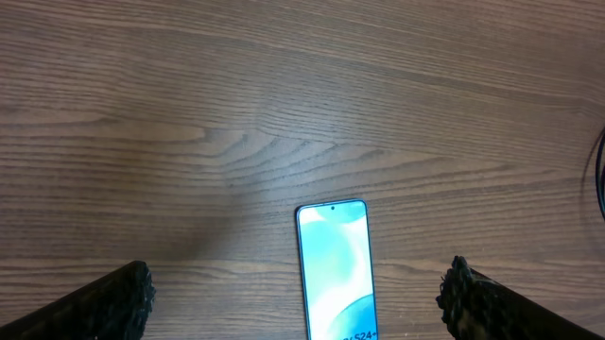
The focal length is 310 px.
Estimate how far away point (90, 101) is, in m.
0.262
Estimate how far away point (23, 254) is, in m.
0.249
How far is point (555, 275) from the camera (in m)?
0.402
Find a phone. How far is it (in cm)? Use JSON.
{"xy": [333, 223], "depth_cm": 30.9}
